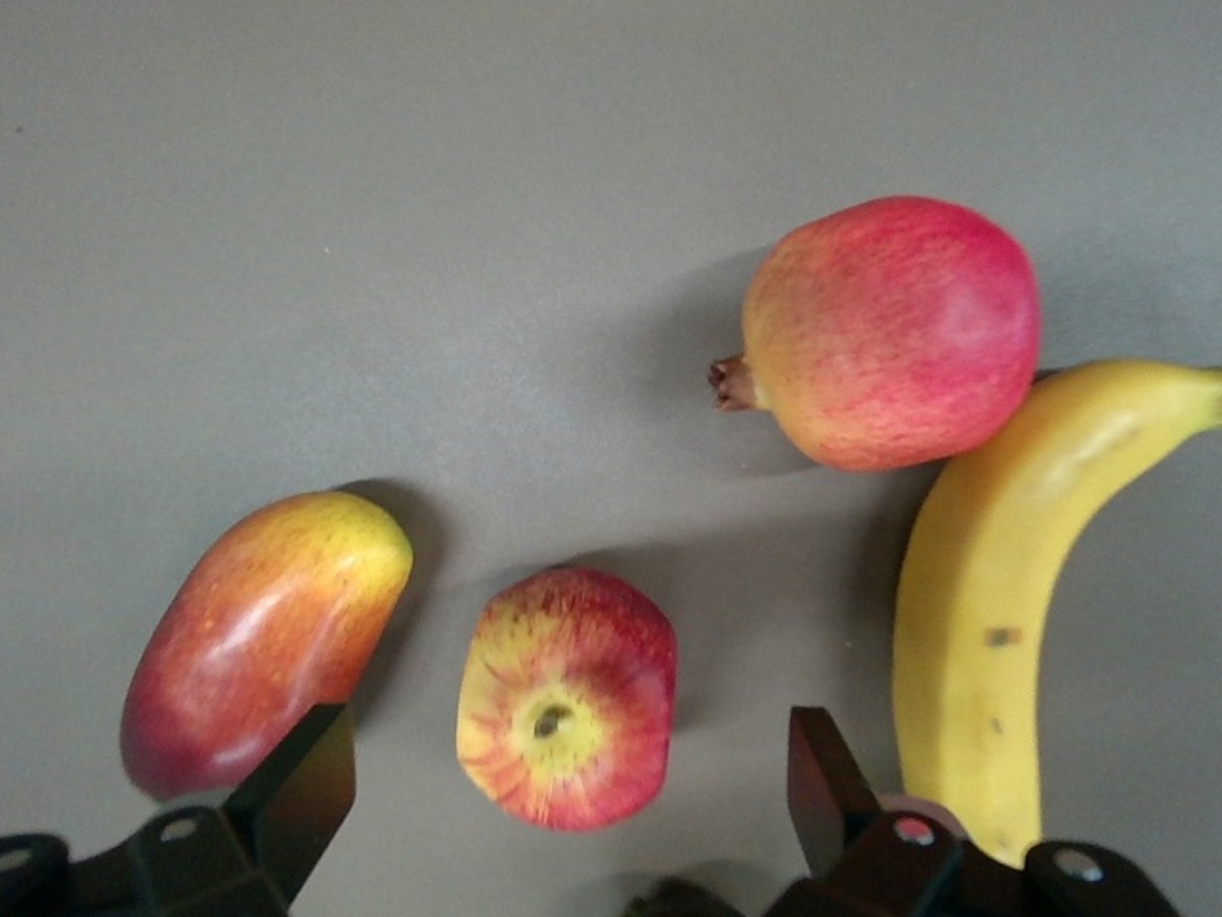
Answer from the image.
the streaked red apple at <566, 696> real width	5.9 cm
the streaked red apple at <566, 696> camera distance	20.3 cm
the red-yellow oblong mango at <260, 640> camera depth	21.9 cm
